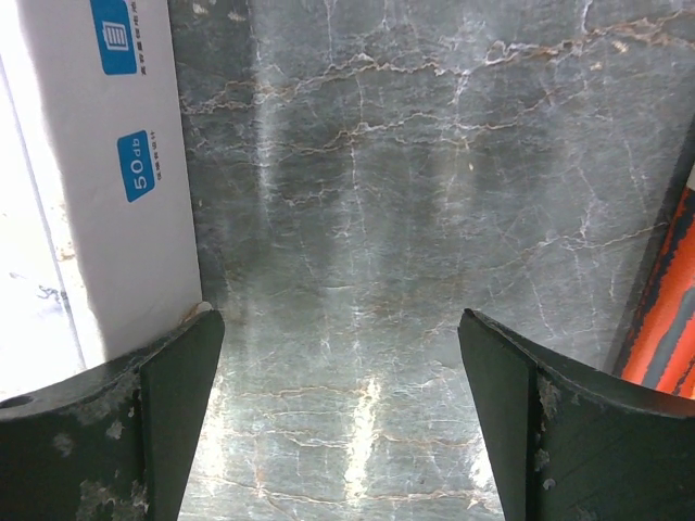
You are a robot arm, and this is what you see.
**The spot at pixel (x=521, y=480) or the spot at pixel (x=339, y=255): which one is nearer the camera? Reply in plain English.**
Looking at the spot at pixel (x=521, y=480) and the spot at pixel (x=339, y=255), what sits nearer the lens is the spot at pixel (x=521, y=480).

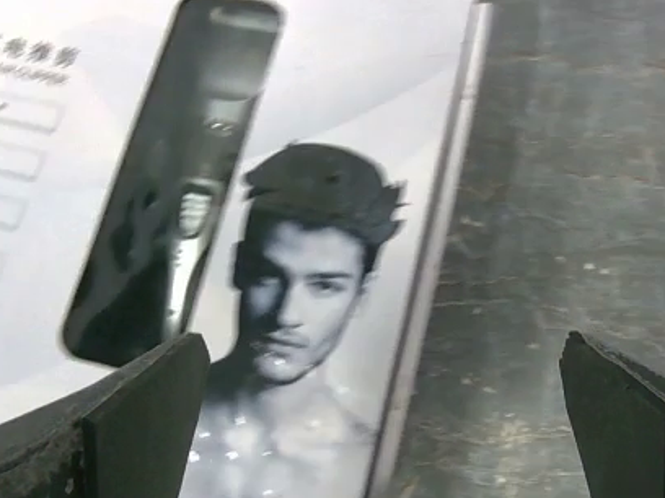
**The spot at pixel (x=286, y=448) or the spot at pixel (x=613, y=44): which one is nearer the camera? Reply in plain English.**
Looking at the spot at pixel (x=286, y=448) and the spot at pixel (x=613, y=44), what sits nearer the lens is the spot at pixel (x=286, y=448).

